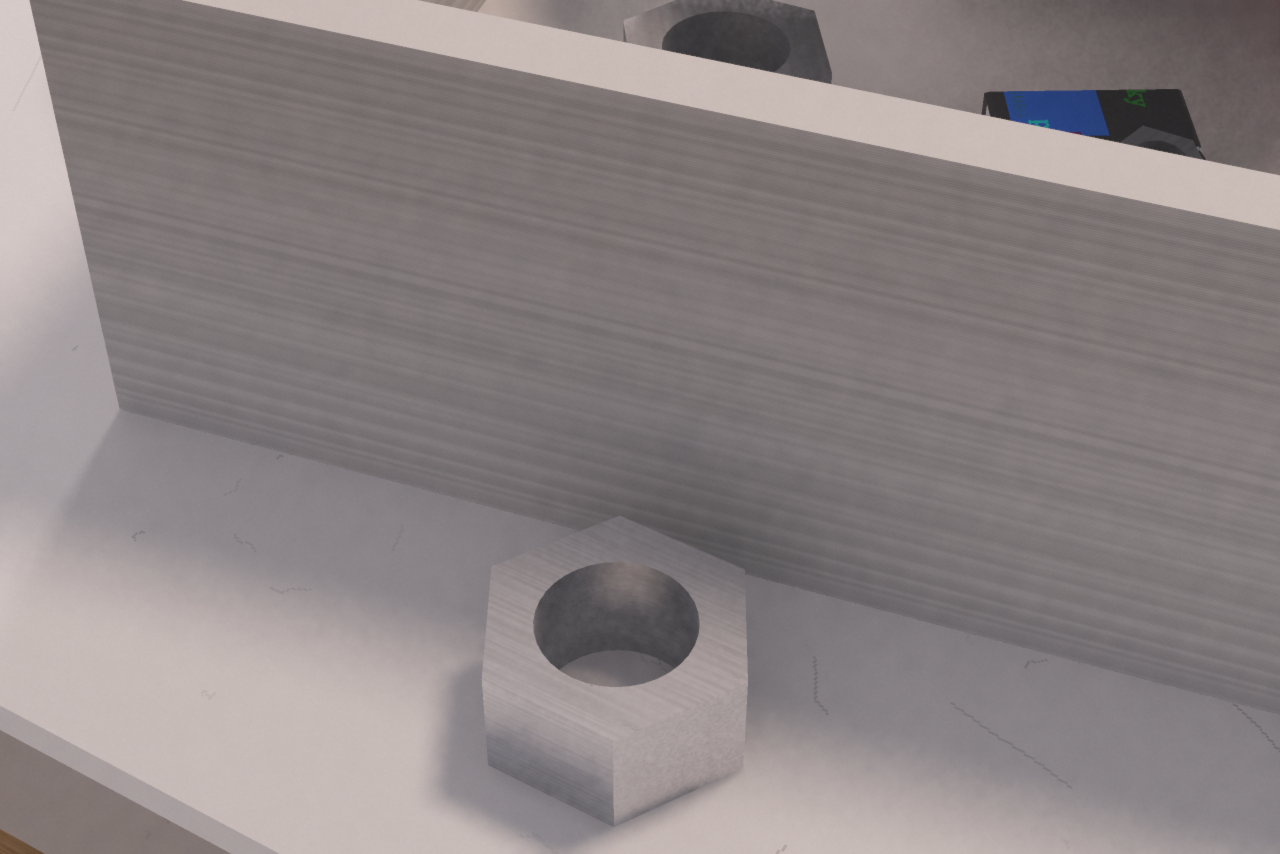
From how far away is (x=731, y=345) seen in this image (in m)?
0.272

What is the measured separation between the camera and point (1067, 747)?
0.910 ft

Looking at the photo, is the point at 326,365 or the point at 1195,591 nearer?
the point at 1195,591

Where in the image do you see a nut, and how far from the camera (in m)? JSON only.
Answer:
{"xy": [616, 729], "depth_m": 0.258}

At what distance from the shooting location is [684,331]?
0.273 metres

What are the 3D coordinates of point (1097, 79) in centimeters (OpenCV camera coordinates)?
(8.0, -6.0, 38.0)

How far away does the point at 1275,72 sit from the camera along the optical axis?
382 mm

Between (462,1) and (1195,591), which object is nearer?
(1195,591)

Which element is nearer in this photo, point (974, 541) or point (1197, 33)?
point (974, 541)

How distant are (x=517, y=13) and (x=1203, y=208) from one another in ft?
0.612

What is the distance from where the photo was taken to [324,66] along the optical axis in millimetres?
265

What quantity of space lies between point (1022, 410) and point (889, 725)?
0.151ft

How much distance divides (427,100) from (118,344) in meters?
0.075

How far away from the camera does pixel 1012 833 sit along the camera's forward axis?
26.8cm

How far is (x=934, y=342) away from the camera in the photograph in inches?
10.25

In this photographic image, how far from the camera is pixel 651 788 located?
0.876ft

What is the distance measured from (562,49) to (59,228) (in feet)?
0.422

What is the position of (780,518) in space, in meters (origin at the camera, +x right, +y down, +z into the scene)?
(0.019, 0.012, 0.289)
